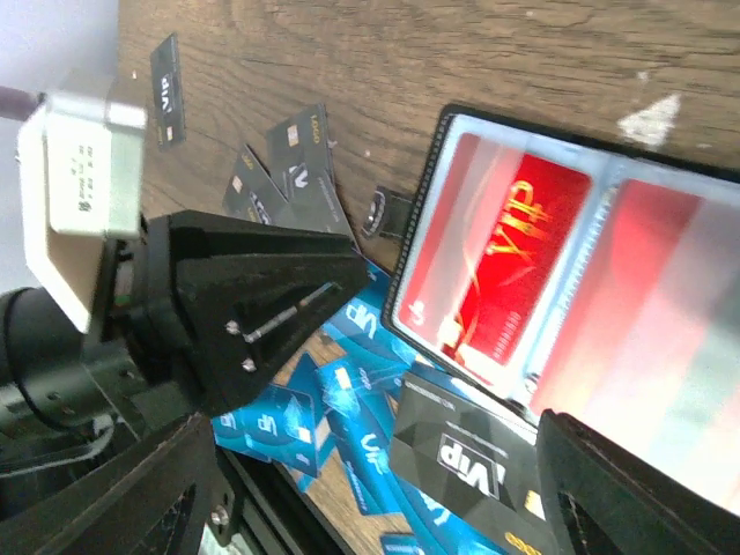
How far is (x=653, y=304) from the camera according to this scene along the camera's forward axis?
12.9cm

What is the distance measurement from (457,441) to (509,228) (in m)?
0.097

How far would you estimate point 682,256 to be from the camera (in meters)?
0.123

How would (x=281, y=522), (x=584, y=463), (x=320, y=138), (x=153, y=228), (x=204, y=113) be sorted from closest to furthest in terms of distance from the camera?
(x=584, y=463)
(x=153, y=228)
(x=320, y=138)
(x=281, y=522)
(x=204, y=113)

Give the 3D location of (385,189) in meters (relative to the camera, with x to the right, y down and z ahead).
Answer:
(0.008, -0.042, 0.214)

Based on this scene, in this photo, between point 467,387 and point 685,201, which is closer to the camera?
point 685,201

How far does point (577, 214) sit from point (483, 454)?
0.106 m

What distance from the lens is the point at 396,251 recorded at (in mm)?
215

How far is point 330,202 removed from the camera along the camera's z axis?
0.241 m

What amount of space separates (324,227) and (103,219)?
0.411ft

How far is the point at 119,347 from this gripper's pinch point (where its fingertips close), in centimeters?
8.8

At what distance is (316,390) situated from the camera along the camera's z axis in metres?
0.270

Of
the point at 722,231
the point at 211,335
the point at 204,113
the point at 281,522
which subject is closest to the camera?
the point at 722,231

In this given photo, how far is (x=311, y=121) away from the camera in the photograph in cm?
24.8

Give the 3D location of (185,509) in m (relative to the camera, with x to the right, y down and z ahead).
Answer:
(-0.036, 0.046, 0.088)

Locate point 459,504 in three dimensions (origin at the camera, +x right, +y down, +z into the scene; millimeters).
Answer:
(41, 101, 199)

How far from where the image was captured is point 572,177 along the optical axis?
5.74 inches

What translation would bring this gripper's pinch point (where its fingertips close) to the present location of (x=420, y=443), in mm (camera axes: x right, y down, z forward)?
(23, 44, 116)

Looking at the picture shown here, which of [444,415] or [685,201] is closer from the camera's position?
[685,201]

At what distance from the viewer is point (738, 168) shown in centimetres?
12.5

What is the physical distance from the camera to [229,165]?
318 mm

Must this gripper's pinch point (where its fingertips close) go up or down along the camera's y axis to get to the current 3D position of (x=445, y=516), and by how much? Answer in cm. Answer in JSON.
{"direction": "down", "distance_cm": 7.6}

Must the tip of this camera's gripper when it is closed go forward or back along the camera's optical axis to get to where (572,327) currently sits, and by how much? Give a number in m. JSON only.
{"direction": "forward", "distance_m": 0.053}

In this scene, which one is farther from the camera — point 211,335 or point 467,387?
point 467,387

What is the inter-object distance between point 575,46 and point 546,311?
0.090m

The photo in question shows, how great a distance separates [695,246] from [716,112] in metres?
0.040

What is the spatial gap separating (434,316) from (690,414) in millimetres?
93
